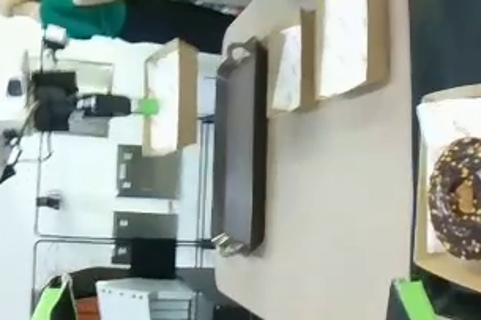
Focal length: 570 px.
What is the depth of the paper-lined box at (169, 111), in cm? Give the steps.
True size: about 14.9 cm
Endpoints: (169, 152), (171, 42)
Apparent size = sqrt((171 - 169)^2 + (152 - 42)^2) = 110 px
Distance = focal length * true size / apparent size = 570 * 14.9 / 110 = 77.2 cm
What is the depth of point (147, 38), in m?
3.019
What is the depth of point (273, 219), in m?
0.913
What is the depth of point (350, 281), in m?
0.643
